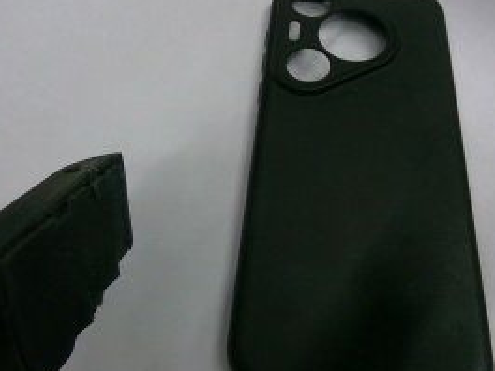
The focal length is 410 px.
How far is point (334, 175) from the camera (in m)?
0.141
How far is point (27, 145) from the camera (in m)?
0.155
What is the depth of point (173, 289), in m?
0.132
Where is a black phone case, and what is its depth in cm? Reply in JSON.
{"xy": [359, 300], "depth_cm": 12.3}
